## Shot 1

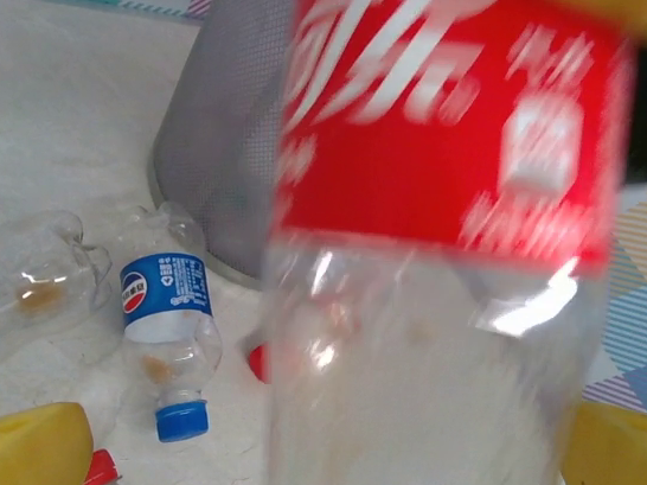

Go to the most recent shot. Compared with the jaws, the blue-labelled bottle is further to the left in the image.
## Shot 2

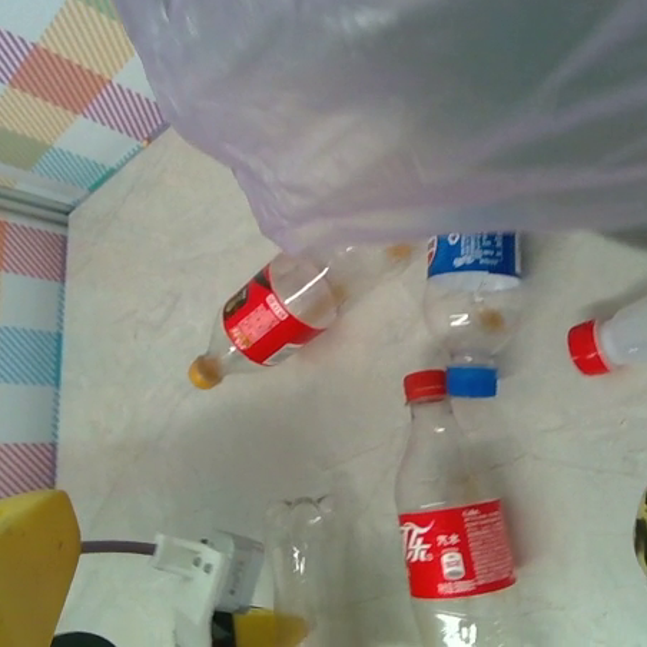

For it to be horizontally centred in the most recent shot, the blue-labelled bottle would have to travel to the left.
